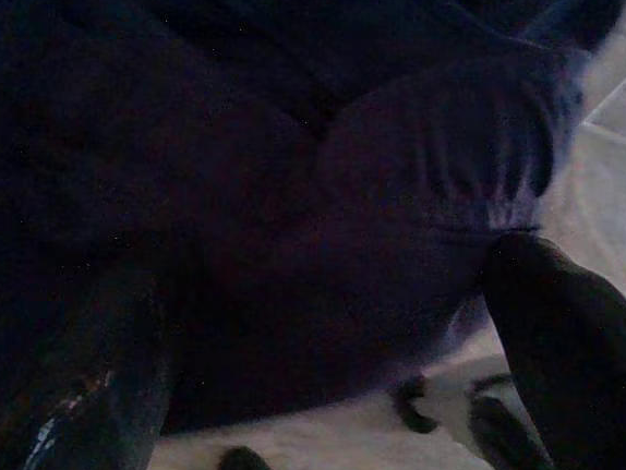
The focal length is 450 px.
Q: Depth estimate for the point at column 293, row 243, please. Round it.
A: It's roughly 9 cm from the lens.
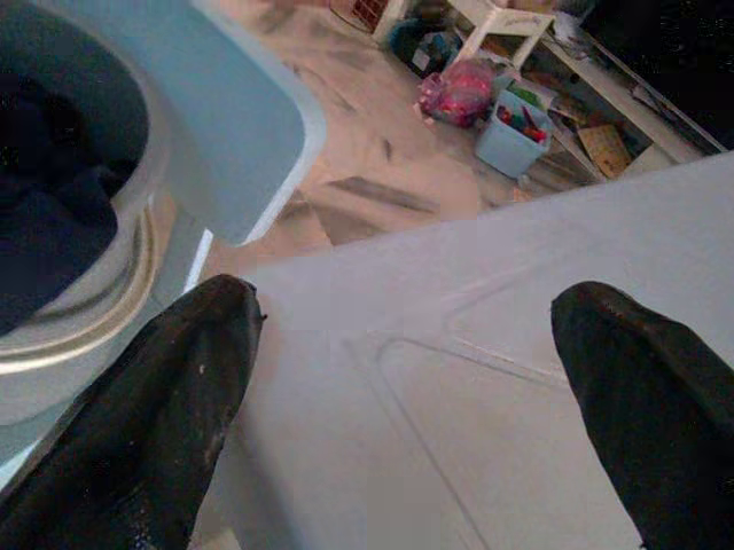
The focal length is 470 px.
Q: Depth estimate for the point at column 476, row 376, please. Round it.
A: It's roughly 14 cm from the lens.
